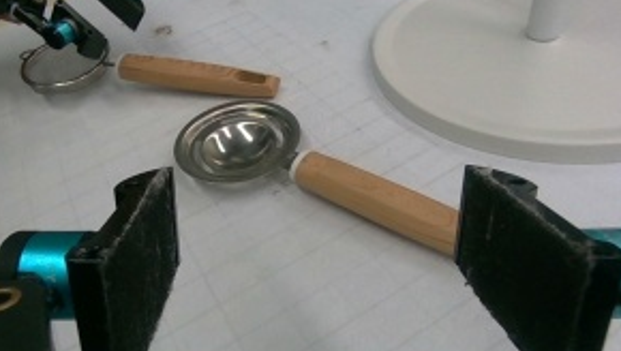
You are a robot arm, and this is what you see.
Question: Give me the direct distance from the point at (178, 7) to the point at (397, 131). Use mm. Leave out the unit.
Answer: 281

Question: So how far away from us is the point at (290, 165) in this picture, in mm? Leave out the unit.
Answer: 244

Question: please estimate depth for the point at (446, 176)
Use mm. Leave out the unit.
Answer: 244

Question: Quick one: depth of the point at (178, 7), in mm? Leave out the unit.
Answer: 443

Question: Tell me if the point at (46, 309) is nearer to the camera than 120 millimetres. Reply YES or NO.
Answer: YES

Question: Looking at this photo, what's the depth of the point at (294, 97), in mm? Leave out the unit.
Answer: 310

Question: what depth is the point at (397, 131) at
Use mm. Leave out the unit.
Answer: 274

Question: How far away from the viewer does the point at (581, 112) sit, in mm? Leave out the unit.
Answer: 250

